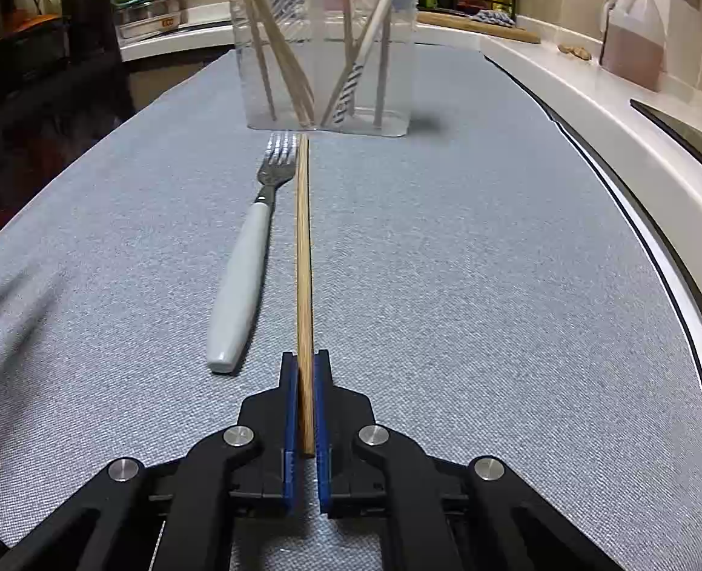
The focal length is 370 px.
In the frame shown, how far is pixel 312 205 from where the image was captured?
20.7cm

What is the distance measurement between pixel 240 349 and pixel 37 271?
0.485 ft

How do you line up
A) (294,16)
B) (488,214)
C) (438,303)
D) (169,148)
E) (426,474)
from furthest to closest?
(169,148)
(294,16)
(488,214)
(438,303)
(426,474)

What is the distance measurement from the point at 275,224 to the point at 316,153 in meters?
0.09

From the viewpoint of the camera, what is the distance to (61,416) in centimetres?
10.5

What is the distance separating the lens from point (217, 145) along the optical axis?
0.27 m

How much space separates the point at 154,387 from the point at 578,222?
0.818ft

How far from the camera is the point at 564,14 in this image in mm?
581

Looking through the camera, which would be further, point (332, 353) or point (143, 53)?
point (143, 53)

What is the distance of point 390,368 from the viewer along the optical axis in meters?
0.13

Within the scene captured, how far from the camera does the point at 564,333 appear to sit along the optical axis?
14.6 cm

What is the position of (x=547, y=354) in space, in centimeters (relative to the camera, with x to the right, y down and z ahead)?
(8.3, 2.9, 13.8)

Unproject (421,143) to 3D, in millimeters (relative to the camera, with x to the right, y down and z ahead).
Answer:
(58, -110, 273)

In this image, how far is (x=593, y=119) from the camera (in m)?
0.26

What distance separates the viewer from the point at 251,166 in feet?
0.79

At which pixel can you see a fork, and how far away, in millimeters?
(244,265), 155 millimeters

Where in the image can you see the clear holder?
[323, 41]

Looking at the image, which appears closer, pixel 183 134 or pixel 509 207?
pixel 509 207

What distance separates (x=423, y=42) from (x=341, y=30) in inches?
19.41
